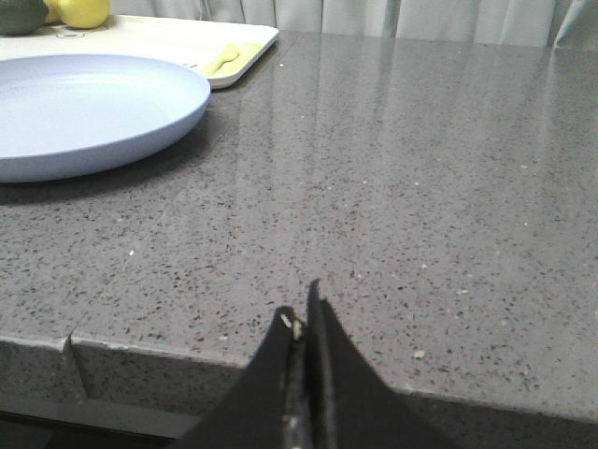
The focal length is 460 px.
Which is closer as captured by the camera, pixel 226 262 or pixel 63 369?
pixel 63 369

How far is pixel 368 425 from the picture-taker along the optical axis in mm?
66

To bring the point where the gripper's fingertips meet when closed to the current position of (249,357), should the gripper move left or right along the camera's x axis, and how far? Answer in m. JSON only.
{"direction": "left", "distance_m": 0.021}

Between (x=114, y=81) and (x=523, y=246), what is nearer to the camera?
(x=523, y=246)

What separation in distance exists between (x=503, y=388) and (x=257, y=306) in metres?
0.102

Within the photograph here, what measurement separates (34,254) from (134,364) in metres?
0.089

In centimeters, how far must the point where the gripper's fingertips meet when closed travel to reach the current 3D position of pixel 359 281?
10.8

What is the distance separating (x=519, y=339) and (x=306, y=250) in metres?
0.105

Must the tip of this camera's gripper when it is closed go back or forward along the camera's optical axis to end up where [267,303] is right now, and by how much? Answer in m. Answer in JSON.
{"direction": "forward", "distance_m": 0.089}

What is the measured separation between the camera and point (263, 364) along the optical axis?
3.33 inches

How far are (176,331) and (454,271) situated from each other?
136mm

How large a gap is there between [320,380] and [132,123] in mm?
338

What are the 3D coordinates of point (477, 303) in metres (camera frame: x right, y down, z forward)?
(0.083, 0.041, 0.211)

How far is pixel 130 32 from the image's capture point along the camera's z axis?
0.651 metres

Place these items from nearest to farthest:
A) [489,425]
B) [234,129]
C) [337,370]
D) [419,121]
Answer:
[337,370] < [489,425] < [234,129] < [419,121]

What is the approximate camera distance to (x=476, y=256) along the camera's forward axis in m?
0.241

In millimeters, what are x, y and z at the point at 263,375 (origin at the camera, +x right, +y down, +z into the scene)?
(-6, 28, 81)

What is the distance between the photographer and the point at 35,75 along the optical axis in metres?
0.418

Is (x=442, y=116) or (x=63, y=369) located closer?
(x=63, y=369)

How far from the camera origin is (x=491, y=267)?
234 millimetres

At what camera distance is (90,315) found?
0.646 feet

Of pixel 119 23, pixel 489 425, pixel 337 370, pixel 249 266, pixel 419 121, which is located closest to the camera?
pixel 337 370

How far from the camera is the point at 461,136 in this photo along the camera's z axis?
38.0 centimetres

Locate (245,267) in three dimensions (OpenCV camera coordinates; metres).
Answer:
(-0.025, 0.026, 0.227)

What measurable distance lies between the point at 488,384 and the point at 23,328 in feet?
0.606

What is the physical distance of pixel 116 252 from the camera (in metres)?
0.234

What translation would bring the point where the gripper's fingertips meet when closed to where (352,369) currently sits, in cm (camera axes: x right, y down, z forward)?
(0.7, -0.4, -3.4)
